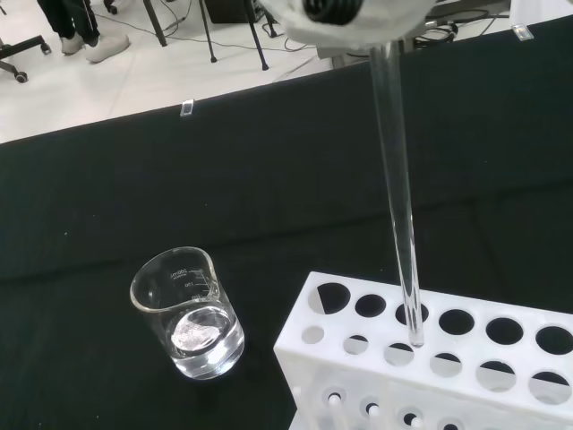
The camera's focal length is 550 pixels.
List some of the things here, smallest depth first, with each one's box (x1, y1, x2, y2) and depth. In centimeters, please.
1. white test tube rack: [274, 272, 573, 430]; 34.8 cm
2. glass beaker: [130, 247, 244, 380]; 47.5 cm
3. office chair: [0, 6, 51, 83]; 325.7 cm

